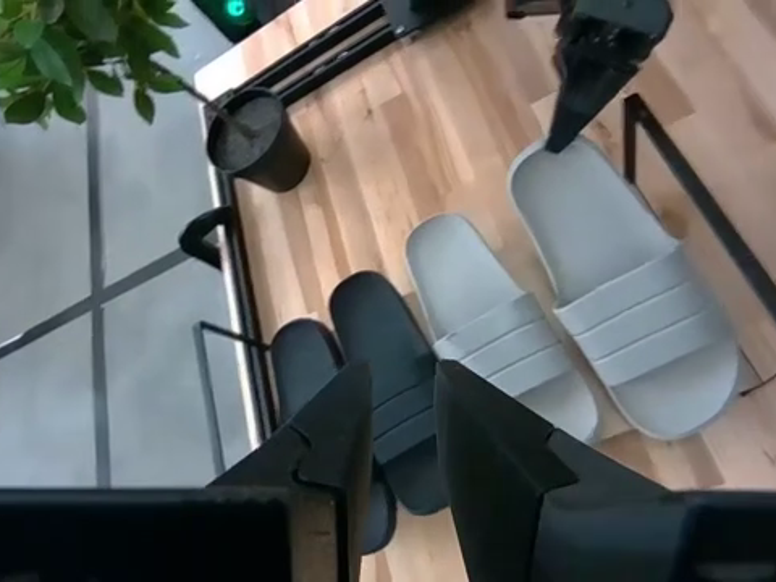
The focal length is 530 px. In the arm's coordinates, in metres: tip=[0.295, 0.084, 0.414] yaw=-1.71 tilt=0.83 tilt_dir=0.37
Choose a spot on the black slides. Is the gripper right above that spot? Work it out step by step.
Black slides: at (385, 364)
Where the gripper would land: (605, 463)
Error right in the picture ≈ -0.178 m
Error up in the picture ≈ 0.093 m
Picture right, in the arm's axes = (cos(yaw), sin(yaw)) = (cos(-1.71), sin(-1.71)) = (-0.139, -0.990)
Picture up, in the arm's axes = (-sin(yaw), cos(yaw)) = (0.990, -0.139)
Move = error right * picture right + error up * picture up = -0.178 * (-0.139, -0.990) + 0.093 * (0.990, -0.139) = (0.117, 0.163) m
New position = tip + move = (0.295, 0.084) + (0.117, 0.163) = (0.412, 0.247) m
Distance to move = sqrt(0.117^2 + 0.163^2) = 0.201 m
Lined up (within 0.02 m)? 0.201 >= 0.02, so no
